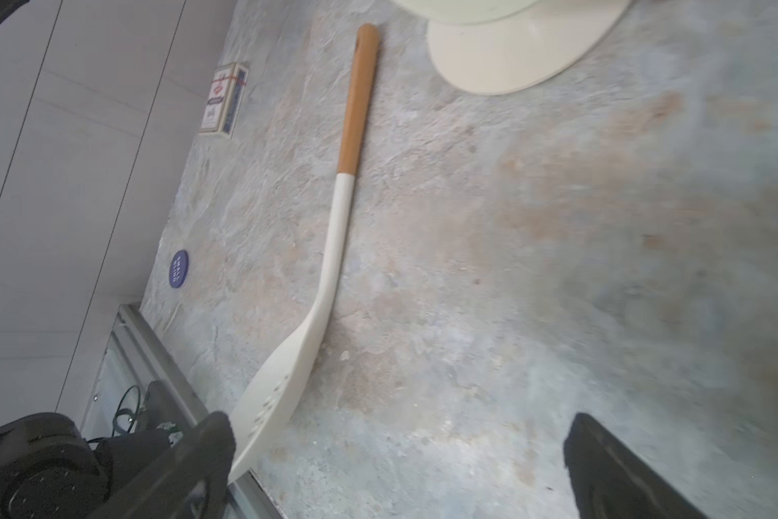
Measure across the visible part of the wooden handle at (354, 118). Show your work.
Actual size ≈ 12.1 cm
Opposite edges: (346, 173), (370, 24)
Apparent size = √((370 - 346)² + (173 - 24)²) = 151 px
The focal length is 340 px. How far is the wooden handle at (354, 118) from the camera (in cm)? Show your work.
Depth = focal length · actual size / apparent size = 340 · 12.1 / 151 = 27.2 cm
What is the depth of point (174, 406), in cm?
39.1
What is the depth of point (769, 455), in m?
0.13
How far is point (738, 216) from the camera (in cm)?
14.6
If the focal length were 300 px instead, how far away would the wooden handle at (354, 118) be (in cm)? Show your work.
Depth = focal length · actual size / apparent size = 300 · 12.1 / 151 = 24.0 cm
